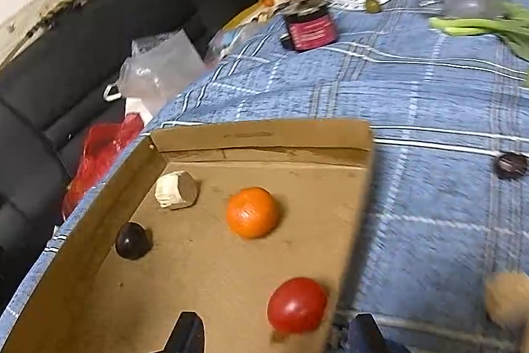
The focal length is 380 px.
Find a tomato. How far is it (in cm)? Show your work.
Position in the image: (296, 305)
Edges: (291, 278), (304, 333)
Size in the image = √((304 - 291)² + (333 - 278)²) = 57 px
True size ≈ 2.9 cm
Depth = focal length × true size / size in the image = 380 × 2.9 / 57 = 19.3 cm
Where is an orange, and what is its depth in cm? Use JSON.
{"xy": [252, 212], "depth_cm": 23.5}
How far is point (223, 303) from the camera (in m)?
0.224
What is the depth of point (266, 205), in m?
0.236
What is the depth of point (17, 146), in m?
0.845
